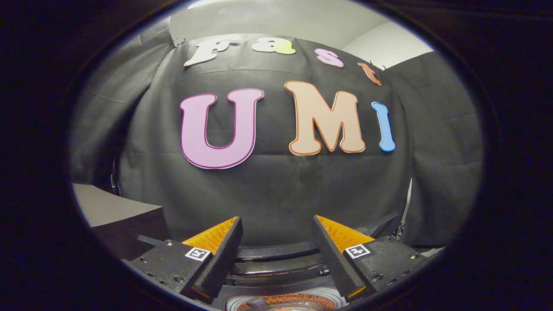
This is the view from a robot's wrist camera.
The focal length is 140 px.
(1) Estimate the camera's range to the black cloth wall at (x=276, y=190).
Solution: About 385mm.
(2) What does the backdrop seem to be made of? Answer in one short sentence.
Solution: It seems to be made of fabric.
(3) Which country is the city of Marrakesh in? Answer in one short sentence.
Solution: Marrakesh is in Morocco.
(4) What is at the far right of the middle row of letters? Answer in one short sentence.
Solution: It is a blue letter I.
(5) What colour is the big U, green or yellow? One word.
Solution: Purple
